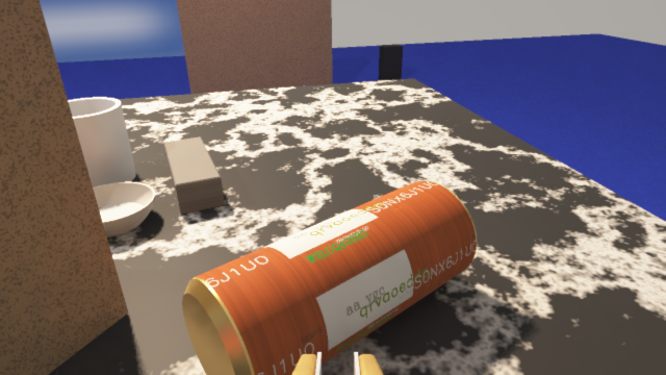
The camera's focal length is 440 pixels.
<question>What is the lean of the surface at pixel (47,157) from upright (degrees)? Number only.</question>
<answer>0</answer>
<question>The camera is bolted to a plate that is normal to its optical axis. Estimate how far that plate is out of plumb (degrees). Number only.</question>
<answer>27</answer>
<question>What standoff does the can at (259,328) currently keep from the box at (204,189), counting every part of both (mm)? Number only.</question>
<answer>115</answer>
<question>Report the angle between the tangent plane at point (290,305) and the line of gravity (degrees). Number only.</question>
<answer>45</answer>
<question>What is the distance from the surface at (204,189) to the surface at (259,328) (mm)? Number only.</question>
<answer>176</answer>
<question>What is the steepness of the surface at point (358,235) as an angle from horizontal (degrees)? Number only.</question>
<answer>17</answer>
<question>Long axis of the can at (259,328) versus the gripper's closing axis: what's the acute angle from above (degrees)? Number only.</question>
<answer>40</answer>
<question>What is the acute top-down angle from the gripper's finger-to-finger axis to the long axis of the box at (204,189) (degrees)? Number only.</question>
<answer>66</answer>
